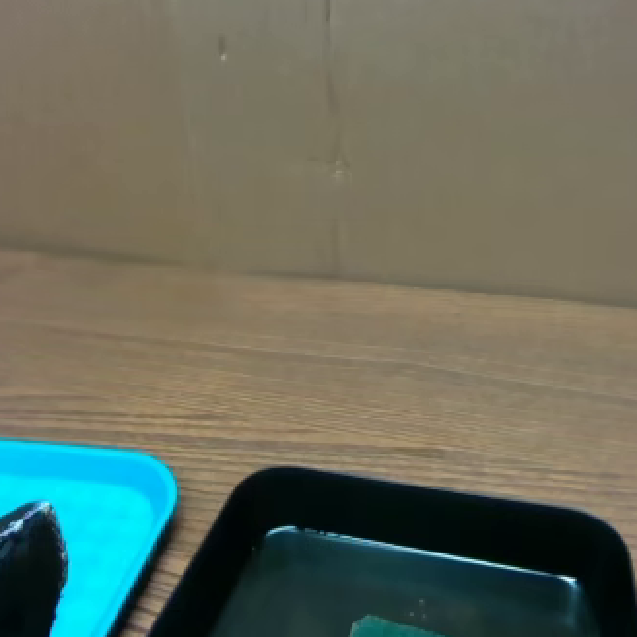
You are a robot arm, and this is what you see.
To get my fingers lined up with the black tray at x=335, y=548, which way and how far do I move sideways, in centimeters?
left 1.5 cm
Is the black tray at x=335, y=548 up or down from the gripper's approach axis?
down
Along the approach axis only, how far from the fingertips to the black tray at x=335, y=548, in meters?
0.177 m
